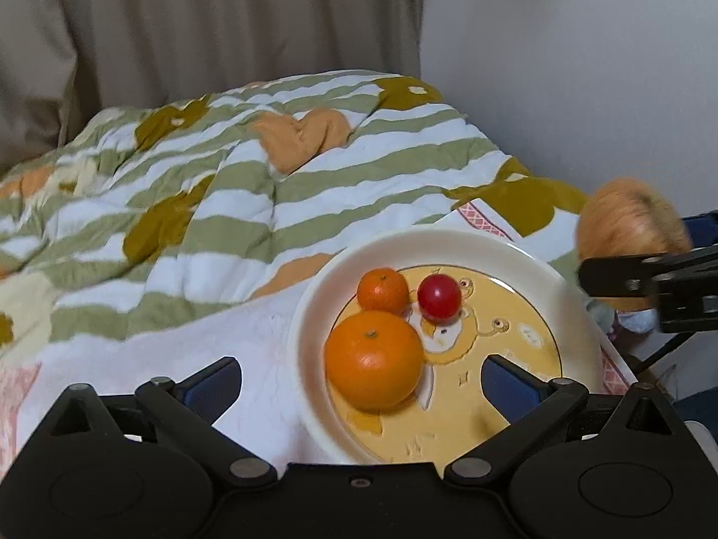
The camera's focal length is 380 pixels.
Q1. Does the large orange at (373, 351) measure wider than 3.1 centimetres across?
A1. Yes

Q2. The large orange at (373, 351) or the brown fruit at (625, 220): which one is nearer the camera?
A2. The brown fruit

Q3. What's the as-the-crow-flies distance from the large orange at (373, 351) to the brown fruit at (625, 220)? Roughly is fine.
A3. About 15 centimetres

